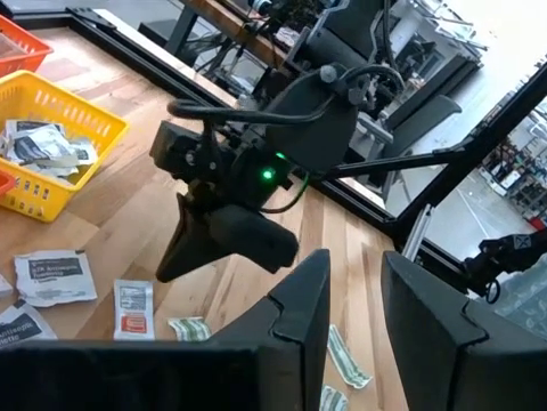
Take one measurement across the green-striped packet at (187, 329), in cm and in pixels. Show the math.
Real span ~ 3.2 cm
Edges: (173, 329), (209, 329)
Apparent span = 209 - 173 = 36 px
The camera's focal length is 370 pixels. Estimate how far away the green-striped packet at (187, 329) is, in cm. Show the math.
Depth = focal length * real span / apparent span = 370 * 3.2 / 36 = 32.9 cm
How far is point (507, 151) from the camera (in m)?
4.69
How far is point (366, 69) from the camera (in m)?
0.28
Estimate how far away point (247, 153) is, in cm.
31.1
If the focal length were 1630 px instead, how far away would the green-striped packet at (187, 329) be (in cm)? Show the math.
Depth = focal length * real span / apparent span = 1630 * 3.2 / 36 = 144.9 cm
